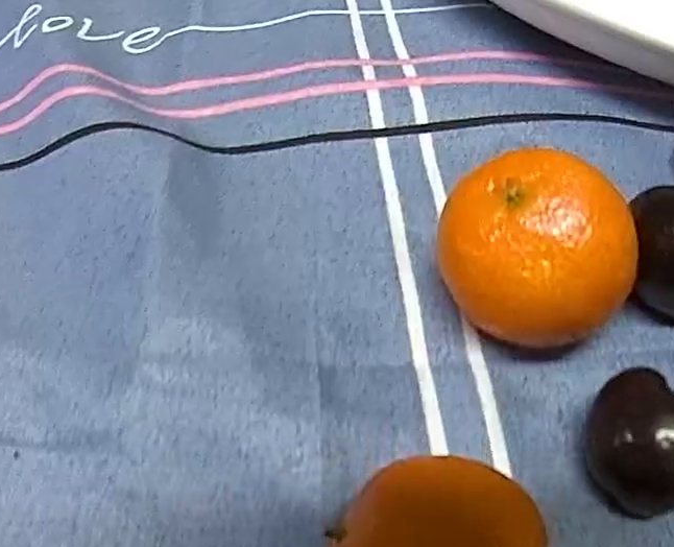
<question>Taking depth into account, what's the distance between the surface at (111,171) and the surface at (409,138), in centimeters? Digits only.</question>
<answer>9.0</answer>
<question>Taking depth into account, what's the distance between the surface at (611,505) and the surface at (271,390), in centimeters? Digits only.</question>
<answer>8.1</answer>
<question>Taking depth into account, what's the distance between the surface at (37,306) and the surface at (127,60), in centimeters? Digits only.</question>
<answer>11.1</answer>
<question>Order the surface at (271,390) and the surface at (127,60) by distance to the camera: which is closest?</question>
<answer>surface at (271,390)</answer>
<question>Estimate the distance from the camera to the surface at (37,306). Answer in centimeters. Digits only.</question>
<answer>15.9</answer>
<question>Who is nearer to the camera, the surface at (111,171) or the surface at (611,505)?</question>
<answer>surface at (611,505)</answer>
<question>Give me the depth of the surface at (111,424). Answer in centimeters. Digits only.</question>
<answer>13.9</answer>
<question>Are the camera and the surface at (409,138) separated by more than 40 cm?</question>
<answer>No</answer>
